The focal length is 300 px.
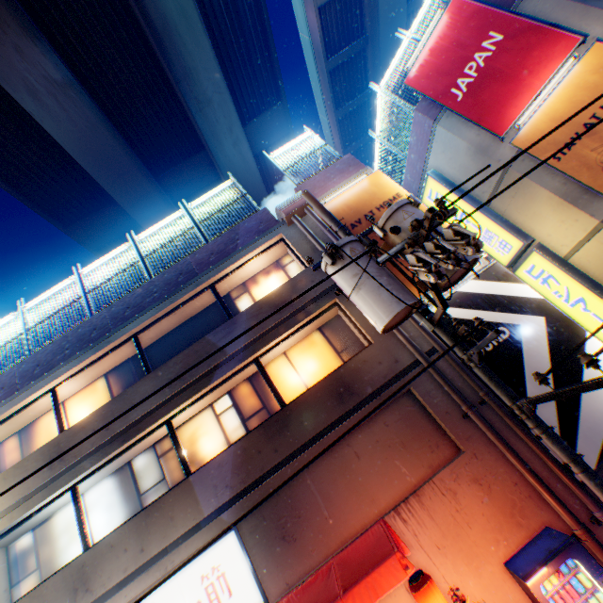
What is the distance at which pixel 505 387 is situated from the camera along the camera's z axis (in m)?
4.60

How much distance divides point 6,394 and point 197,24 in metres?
17.9

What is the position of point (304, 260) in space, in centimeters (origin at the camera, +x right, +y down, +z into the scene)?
(10, -126, 924)

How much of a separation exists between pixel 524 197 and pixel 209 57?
55.3 ft

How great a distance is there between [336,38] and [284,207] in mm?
17625

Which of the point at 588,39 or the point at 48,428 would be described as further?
the point at 48,428

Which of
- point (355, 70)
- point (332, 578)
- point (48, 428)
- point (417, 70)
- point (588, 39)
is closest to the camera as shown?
point (332, 578)

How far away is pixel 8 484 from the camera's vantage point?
310 inches

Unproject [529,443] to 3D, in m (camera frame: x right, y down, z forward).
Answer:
(4.55, 2.83, 6.02)

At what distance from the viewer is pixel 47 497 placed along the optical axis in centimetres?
755

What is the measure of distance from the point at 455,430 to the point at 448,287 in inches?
136

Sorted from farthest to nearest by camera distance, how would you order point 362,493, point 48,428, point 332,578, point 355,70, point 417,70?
point 355,70 > point 417,70 > point 48,428 > point 362,493 > point 332,578

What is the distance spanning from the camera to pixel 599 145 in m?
7.79

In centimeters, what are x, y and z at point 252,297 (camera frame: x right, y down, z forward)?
(-164, -14, 1021)

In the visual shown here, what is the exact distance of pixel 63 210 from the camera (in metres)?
19.3

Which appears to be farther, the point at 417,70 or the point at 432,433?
the point at 417,70

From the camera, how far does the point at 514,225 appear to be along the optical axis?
1035 centimetres

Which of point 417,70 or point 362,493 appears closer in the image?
point 362,493

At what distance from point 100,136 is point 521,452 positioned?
71.1 feet

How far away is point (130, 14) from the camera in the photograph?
47.8 feet

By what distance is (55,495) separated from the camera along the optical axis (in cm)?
766

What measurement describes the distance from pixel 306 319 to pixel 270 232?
11.1 ft

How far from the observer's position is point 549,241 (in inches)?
378
